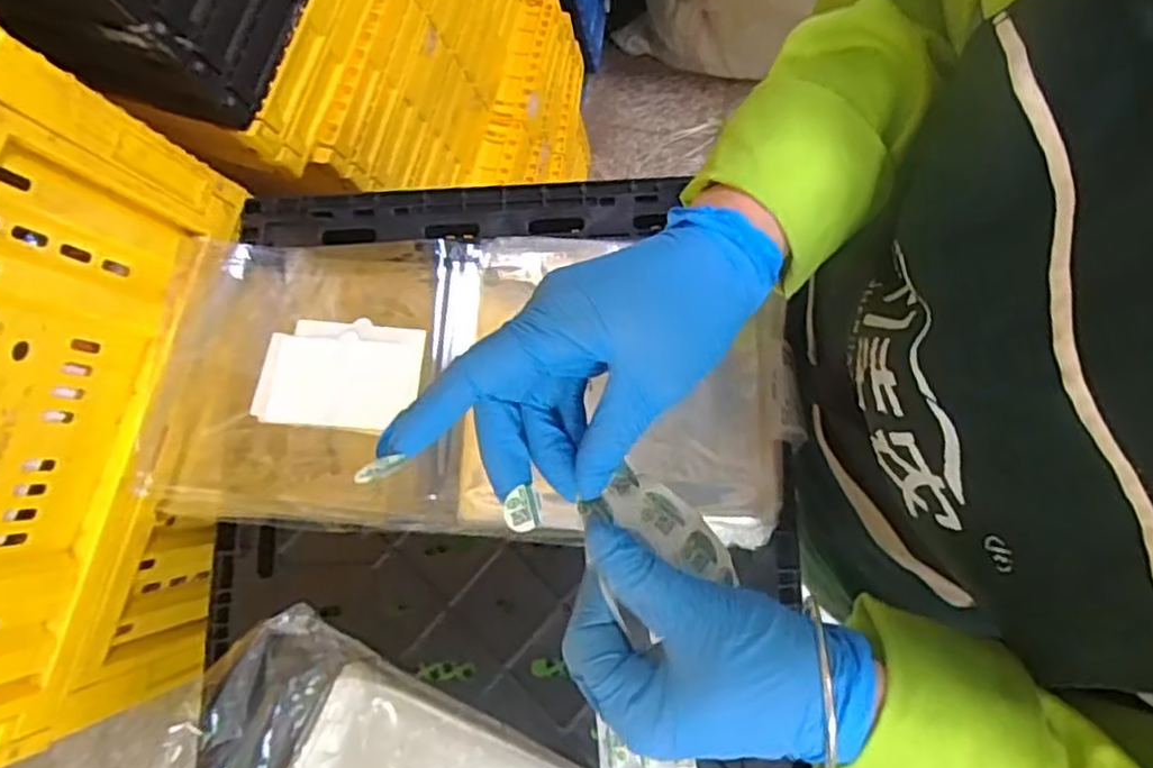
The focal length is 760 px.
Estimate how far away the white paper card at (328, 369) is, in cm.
54.0
